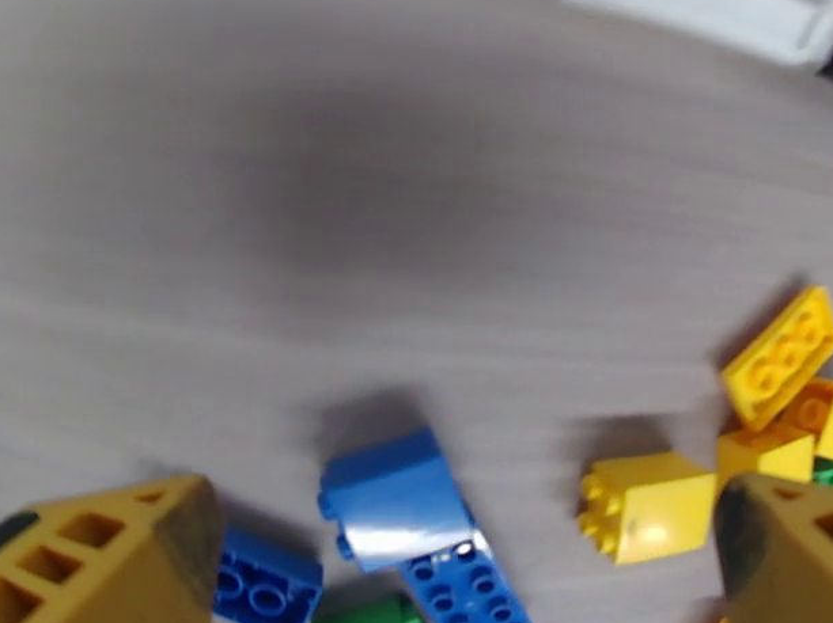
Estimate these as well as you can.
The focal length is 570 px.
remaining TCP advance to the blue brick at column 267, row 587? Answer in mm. Approx. 29 mm
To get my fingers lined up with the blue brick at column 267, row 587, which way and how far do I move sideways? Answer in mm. Left: 66 mm
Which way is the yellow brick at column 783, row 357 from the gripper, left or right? Right
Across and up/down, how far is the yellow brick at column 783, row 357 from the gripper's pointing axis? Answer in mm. Right: 140 mm / down: 56 mm
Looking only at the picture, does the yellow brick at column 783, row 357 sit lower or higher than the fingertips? Higher
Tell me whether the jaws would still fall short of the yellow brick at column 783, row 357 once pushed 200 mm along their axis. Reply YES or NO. NO
